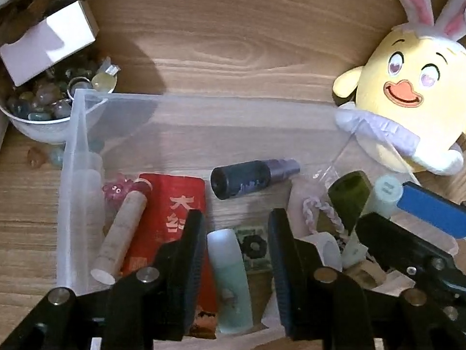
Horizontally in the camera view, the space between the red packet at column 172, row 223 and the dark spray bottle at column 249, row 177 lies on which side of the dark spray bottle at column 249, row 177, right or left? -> Left.
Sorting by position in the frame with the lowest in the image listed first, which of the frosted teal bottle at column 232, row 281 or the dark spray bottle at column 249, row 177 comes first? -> The frosted teal bottle.
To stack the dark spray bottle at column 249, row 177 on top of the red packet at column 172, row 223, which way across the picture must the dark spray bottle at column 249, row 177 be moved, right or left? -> Left.
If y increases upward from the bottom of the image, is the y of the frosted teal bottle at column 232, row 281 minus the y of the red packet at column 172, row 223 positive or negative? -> Negative.
